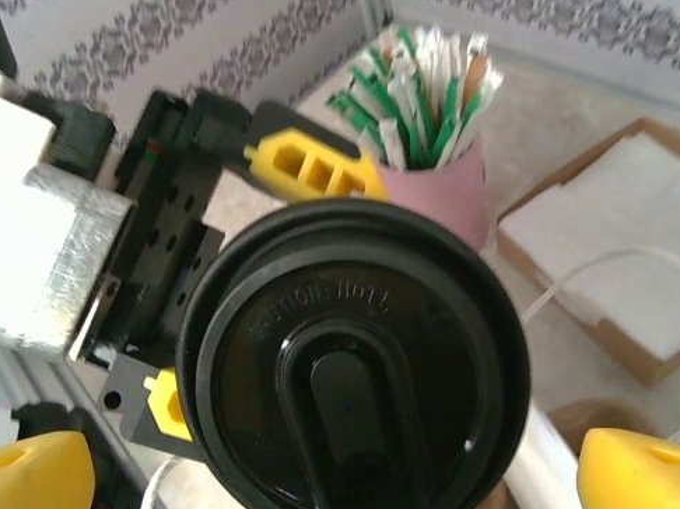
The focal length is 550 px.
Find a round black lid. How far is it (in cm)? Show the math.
Position in the image: (354, 382)
Opposite edges: (228, 247), (480, 499)
Apparent span = sqrt((480 - 228)^2 + (499 - 247)^2) = 356 px
Actual span ≈ 8.8 cm
Depth = focal length * actual span / apparent span = 550 * 8.8 / 356 = 13.6 cm
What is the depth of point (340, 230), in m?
0.136
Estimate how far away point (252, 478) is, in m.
0.134
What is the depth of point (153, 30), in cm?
71.3
